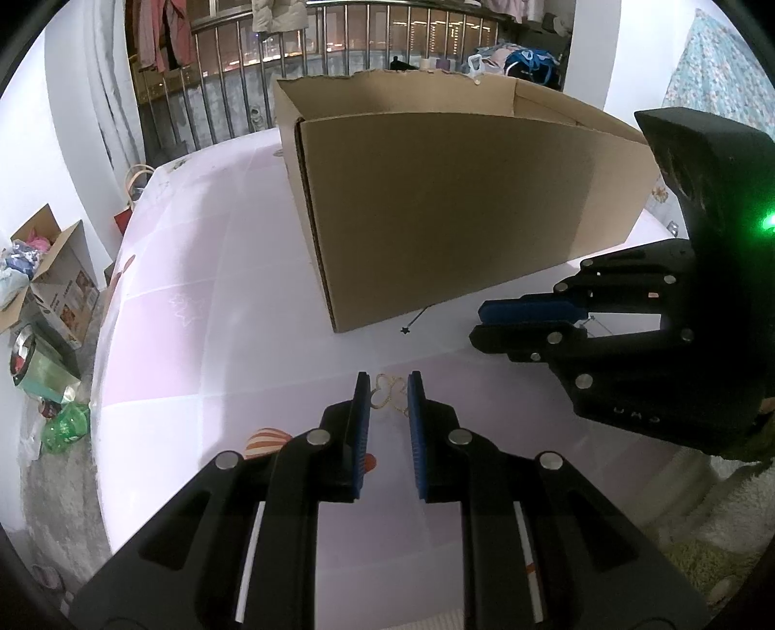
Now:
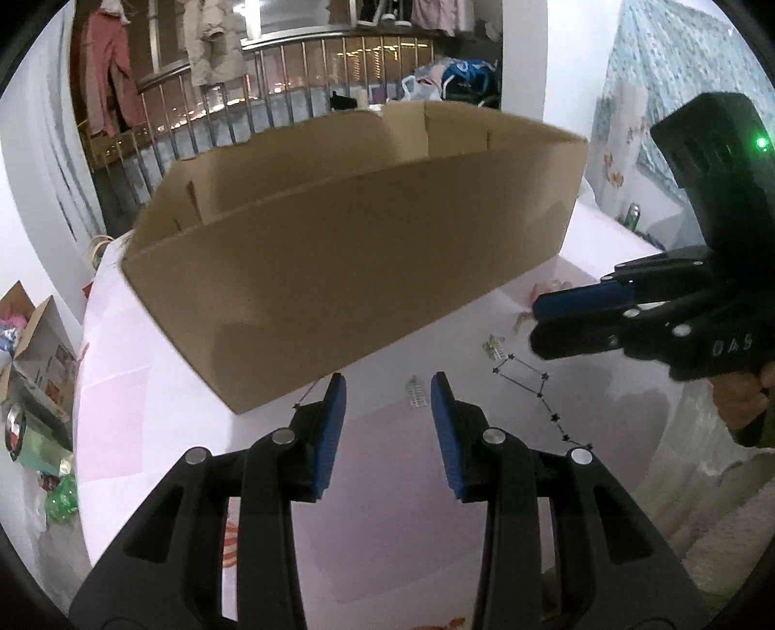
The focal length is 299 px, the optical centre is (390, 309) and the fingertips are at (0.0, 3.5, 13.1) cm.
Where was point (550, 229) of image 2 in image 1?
[619, 219]
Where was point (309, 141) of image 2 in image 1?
[407, 86]
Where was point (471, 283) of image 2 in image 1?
[547, 249]
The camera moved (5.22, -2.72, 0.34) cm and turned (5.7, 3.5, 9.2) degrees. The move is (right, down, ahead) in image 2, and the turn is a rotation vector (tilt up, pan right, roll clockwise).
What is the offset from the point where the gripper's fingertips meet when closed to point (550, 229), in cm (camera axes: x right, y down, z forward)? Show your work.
Same point in image 1: (619, 219)
Lens distortion: too large to triangulate
Estimated depth ≈ 20.7 cm
Right of the camera ≈ 12.7 cm
Down from the camera ≈ -6.4 cm
Offset = (right, down, depth) − fingertips = (12.7, -6.4, 20.7) − (0.0, 3.5, 13.1) = (12.7, -9.9, 7.6) cm
Is that point where the fingertips would close? no
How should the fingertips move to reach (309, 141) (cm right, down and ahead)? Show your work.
Same point in image 1: (407, 86)
Lens distortion: too large to triangulate
Estimated depth ≈ 26.7 cm
Right of the camera ≈ -8.3 cm
Down from the camera ≈ -17.5 cm
Offset = (right, down, depth) − fingertips = (-8.3, -17.5, 26.7) − (0.0, 3.5, 13.1) = (-8.3, -21.0, 13.6) cm
Is that point where the fingertips would close? no
